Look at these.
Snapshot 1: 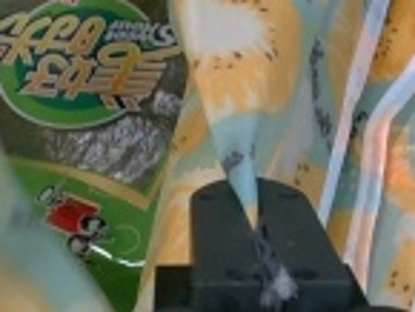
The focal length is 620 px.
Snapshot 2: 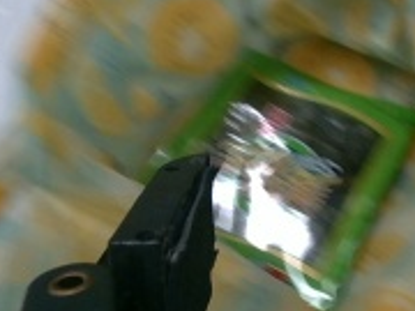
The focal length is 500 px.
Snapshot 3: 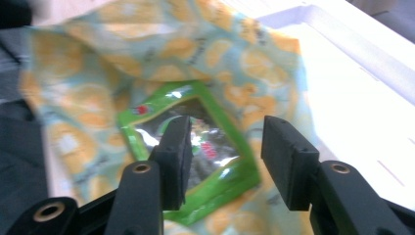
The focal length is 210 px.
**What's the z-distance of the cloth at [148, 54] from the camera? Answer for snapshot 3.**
approx. 0.226 metres

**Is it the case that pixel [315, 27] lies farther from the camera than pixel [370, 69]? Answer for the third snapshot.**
yes

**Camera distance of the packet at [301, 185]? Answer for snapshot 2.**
approx. 0.247 metres

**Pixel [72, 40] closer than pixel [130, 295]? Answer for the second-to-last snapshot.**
no

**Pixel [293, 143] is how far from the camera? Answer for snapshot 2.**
approx. 0.261 metres

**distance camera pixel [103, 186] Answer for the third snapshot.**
approx. 0.195 metres

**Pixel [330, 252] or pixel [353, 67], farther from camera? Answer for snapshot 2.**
pixel [353, 67]

